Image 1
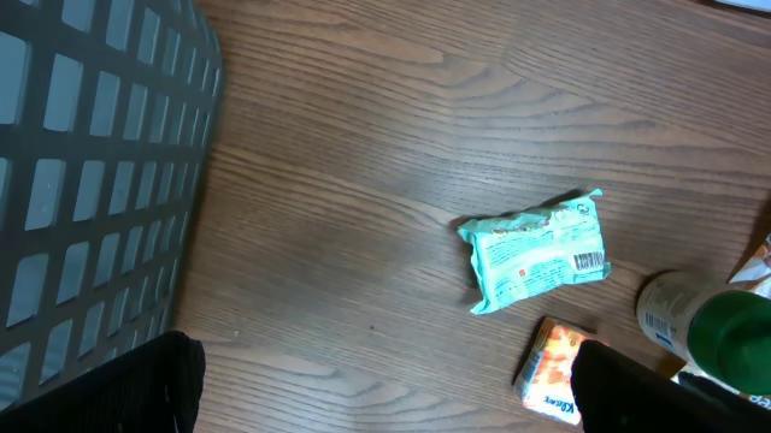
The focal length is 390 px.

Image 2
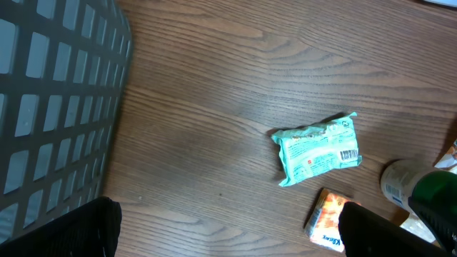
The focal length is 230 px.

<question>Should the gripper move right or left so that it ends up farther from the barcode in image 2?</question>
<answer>left</answer>
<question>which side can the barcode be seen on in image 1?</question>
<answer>right</answer>
